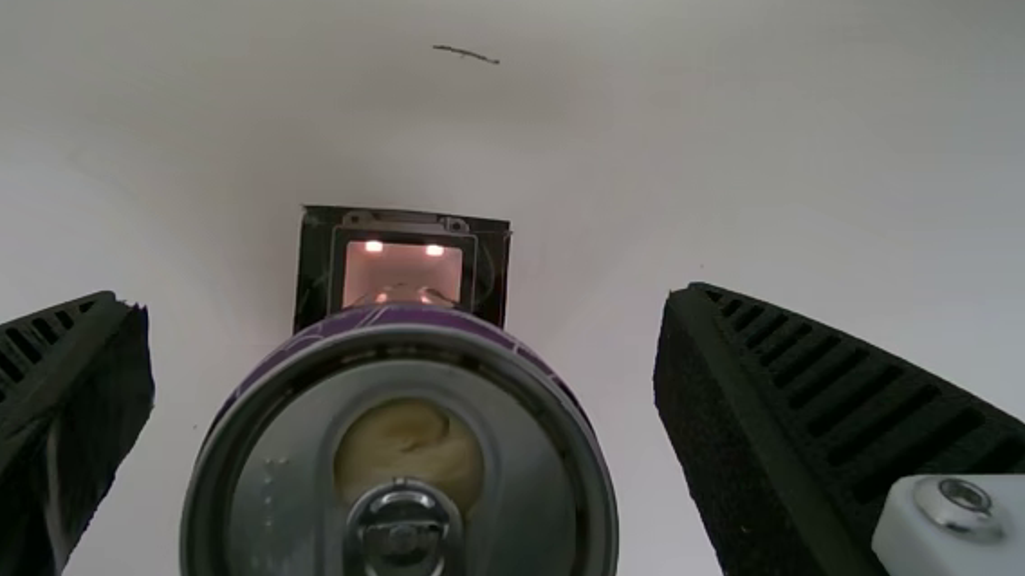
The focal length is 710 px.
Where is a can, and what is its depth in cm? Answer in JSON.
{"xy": [401, 524], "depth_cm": 8.8}
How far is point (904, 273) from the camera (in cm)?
25.2
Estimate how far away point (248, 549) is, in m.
0.09
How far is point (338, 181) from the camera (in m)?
0.24
